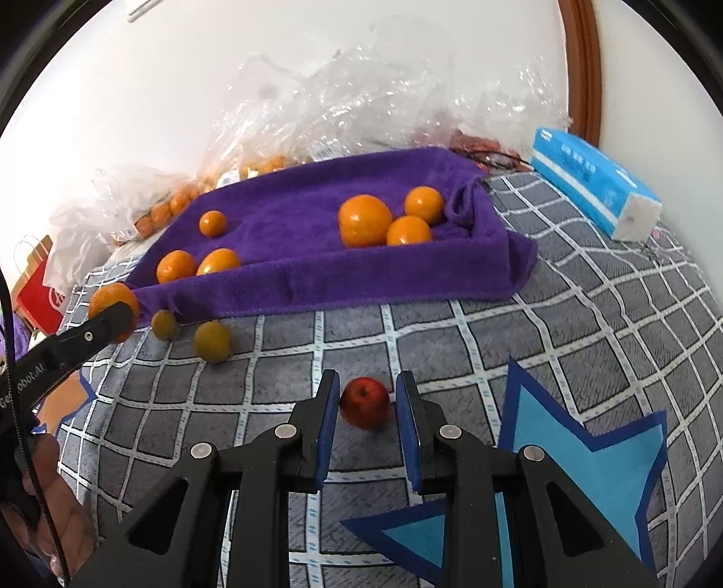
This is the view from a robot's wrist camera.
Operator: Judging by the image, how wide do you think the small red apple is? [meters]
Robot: ~0.020 meters
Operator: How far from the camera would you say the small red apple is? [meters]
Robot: ~0.103 meters
